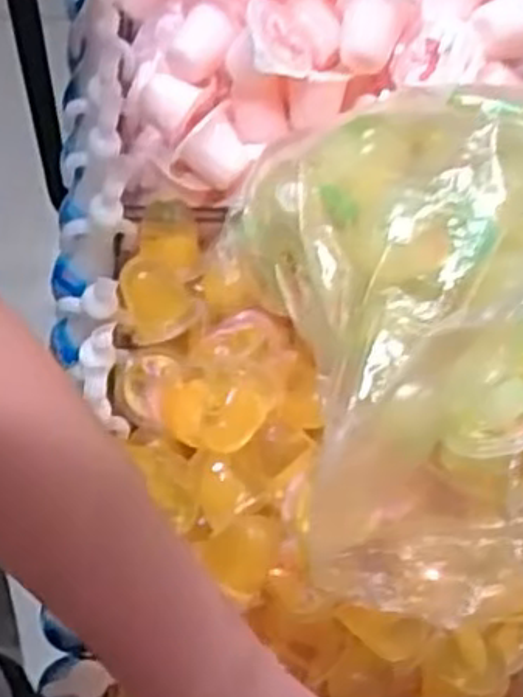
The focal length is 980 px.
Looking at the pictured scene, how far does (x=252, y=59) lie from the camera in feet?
1.896

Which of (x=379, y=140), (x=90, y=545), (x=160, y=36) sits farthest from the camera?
(x=160, y=36)

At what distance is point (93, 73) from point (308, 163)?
0.190m

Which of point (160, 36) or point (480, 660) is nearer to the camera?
point (480, 660)

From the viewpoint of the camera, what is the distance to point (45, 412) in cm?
36.9

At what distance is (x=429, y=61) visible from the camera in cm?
60.9

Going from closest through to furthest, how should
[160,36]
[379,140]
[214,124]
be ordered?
[379,140], [214,124], [160,36]

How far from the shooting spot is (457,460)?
0.488 metres

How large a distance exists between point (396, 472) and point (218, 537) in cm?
10.0

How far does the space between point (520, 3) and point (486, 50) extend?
31 millimetres

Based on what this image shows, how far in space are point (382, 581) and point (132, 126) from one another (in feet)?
1.223

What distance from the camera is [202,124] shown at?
1.937ft

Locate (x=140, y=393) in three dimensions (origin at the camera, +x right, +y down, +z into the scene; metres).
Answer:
(-0.073, 0.028, 0.592)

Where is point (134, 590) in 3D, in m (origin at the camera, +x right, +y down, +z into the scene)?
(-0.053, 0.101, 0.400)

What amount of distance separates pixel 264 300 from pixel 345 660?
21.1 cm

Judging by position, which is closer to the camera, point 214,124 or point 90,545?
point 90,545

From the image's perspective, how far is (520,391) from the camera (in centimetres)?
46.2

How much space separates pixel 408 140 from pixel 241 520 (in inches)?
7.94

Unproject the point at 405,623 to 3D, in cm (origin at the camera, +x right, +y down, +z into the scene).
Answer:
(7.7, 14.6, 51.1)

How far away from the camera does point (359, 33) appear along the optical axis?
2.011ft

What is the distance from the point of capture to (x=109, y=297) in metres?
0.560

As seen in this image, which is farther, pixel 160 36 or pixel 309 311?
pixel 160 36

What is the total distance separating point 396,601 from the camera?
42.9 cm
